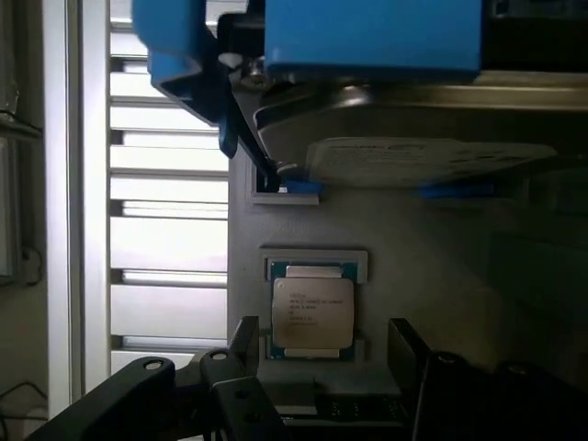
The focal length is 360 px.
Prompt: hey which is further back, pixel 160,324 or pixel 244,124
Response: Pixel 160,324

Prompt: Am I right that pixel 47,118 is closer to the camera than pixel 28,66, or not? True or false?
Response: True

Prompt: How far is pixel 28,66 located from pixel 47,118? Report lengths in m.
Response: 1.033 m

